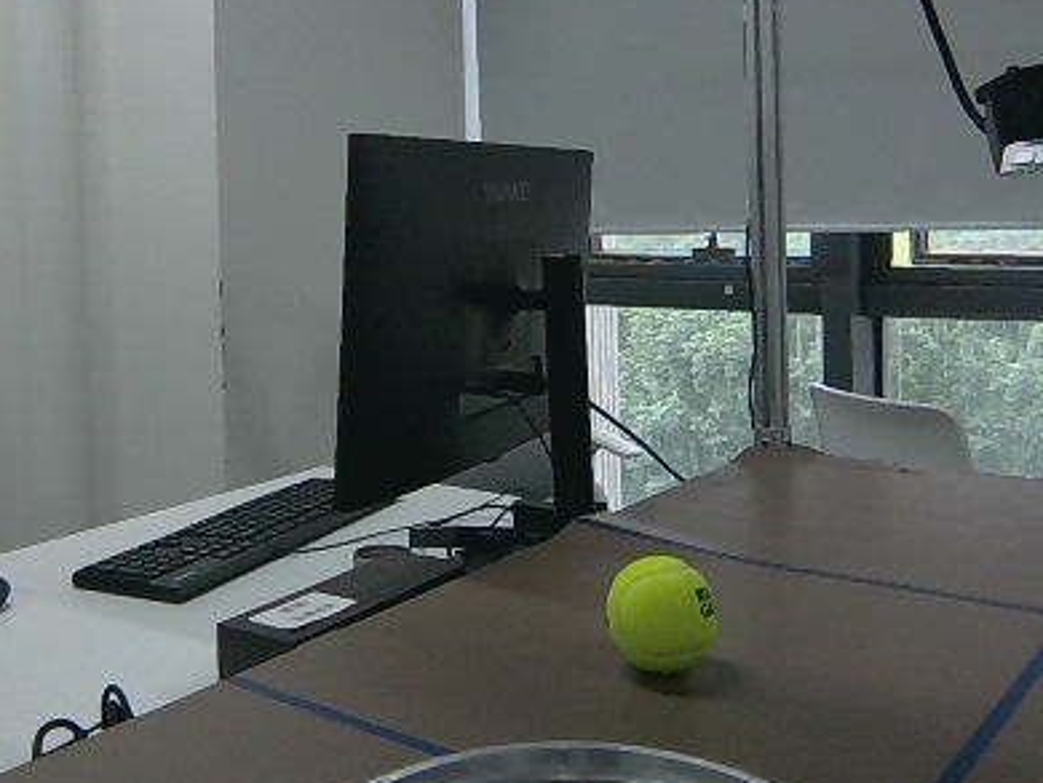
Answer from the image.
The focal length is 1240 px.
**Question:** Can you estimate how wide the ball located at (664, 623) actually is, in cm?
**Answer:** That'd be about 6.4 centimeters.

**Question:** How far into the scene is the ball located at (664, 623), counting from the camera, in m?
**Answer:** I'd say 0.730 meters.

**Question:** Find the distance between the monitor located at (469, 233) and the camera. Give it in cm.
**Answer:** Around 119.4 centimeters.

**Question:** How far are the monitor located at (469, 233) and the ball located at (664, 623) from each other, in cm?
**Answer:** approx 52.9 centimeters

